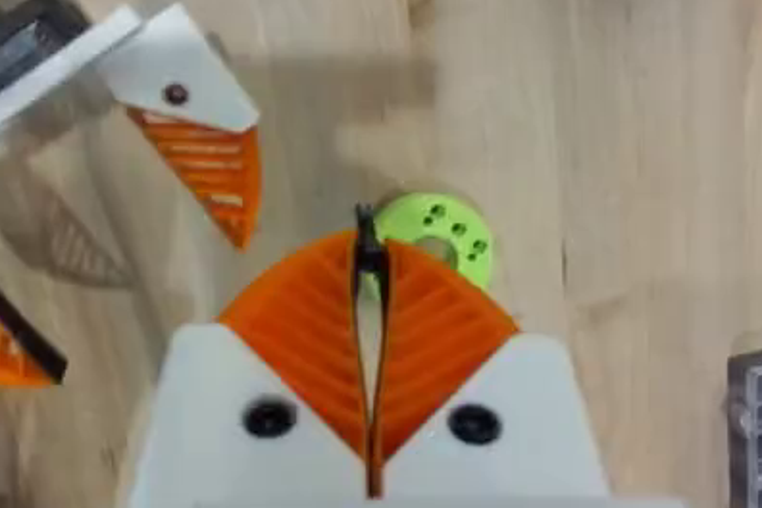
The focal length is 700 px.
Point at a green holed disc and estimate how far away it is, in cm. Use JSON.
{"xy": [430, 220], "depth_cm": 46.3}
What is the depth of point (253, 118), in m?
0.273
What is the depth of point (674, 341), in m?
0.528
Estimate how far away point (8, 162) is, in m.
0.434
